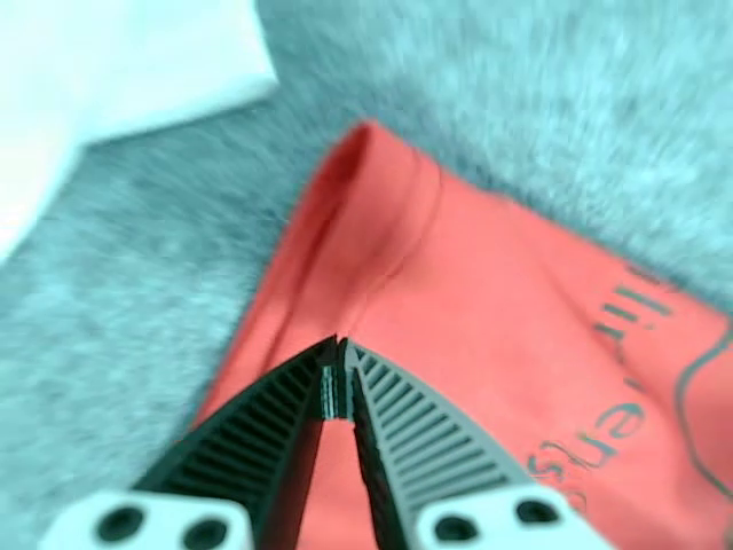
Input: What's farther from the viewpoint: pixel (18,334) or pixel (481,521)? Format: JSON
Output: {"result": "pixel (18,334)"}
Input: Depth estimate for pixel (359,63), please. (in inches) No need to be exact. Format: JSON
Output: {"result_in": 5}
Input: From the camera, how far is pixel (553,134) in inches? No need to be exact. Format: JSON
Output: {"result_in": 5}
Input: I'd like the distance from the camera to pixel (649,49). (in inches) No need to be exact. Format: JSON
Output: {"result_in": 5}
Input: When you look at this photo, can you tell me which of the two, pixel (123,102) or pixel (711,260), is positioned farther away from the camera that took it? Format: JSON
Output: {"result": "pixel (711,260)"}
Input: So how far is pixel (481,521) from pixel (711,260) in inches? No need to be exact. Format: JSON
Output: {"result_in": 5}
